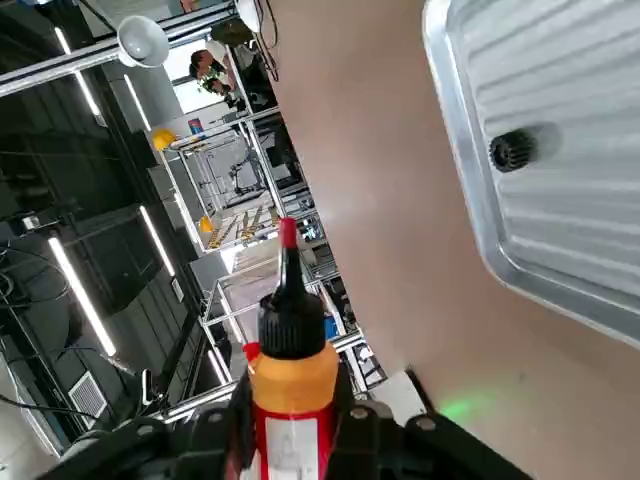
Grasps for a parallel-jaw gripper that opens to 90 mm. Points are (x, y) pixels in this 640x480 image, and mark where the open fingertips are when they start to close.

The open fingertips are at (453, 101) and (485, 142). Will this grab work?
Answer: No

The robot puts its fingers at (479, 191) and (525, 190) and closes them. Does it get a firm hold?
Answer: No

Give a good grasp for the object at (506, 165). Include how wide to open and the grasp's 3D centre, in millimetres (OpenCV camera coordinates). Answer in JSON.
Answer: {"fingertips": [[502, 114], [528, 185]], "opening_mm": 44, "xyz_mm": [111, -52, 221]}

